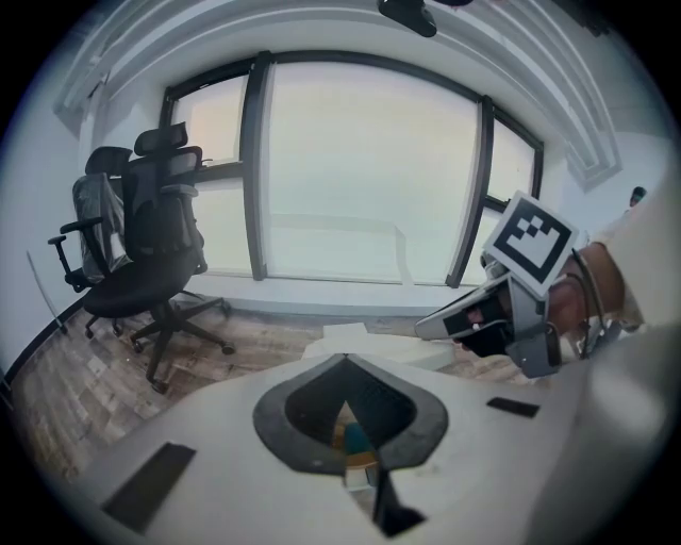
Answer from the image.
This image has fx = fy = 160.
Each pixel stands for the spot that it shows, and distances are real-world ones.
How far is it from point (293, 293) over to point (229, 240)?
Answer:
They're about 70.0 centimetres apart.
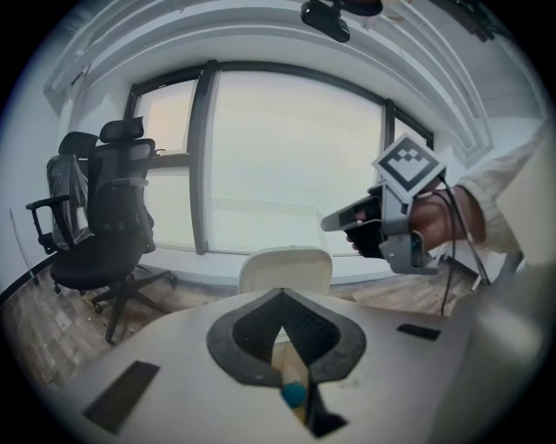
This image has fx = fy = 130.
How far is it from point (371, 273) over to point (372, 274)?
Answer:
They're about 1.8 centimetres apart.
